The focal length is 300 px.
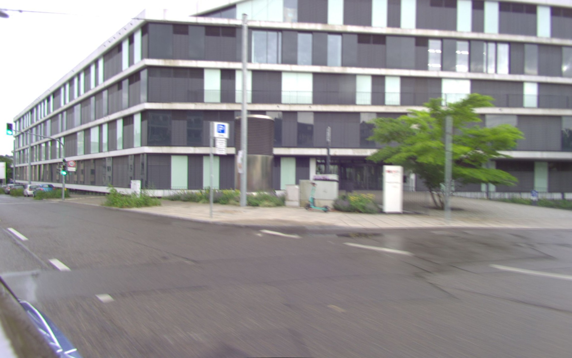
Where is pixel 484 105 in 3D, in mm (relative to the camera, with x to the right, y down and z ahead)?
(9251, -3202, 13529)

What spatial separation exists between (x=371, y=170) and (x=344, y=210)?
21368mm

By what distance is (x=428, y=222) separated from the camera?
10.6m

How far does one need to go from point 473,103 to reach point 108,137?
32390mm

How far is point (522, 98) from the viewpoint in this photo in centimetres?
2819

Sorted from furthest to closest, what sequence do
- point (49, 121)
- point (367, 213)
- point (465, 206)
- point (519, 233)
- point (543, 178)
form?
point (49, 121), point (543, 178), point (465, 206), point (367, 213), point (519, 233)

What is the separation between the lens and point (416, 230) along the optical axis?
9.41 meters

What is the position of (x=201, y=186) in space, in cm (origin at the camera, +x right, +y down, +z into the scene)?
(-691, 72, 2573)

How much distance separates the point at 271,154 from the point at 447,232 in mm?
12254

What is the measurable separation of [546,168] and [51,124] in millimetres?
66537

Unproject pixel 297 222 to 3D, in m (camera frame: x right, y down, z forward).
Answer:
(0.54, 1.47, 10.25)

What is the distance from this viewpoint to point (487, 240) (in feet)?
26.0

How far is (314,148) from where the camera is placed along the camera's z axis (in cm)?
2542

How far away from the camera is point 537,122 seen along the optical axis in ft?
83.9

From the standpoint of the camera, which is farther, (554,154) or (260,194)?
(554,154)

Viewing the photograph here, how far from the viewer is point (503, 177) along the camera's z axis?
12710 millimetres

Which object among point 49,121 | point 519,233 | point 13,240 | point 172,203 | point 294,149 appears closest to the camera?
point 13,240

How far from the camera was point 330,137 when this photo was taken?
20.6 meters

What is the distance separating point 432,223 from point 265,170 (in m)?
10.8

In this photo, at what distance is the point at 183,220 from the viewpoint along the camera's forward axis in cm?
1185

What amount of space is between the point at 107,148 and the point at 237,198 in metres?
21.9

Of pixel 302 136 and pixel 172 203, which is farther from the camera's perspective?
pixel 302 136

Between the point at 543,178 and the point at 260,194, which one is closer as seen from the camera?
the point at 260,194
